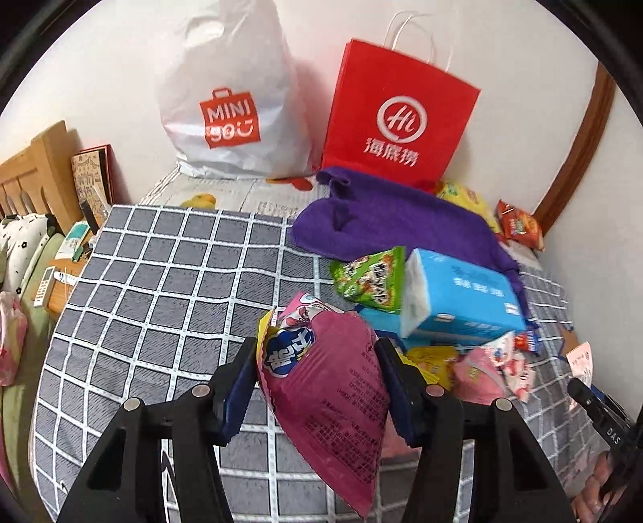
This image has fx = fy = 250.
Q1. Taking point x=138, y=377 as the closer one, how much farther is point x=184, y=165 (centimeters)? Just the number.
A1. 20.2

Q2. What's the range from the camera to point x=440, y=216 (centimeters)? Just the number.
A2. 41.8

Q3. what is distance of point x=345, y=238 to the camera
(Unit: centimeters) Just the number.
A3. 26.4

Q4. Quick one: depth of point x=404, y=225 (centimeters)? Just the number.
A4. 37.5

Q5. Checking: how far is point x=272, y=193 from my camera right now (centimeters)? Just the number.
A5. 36.5

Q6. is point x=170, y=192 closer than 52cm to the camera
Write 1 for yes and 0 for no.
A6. 1

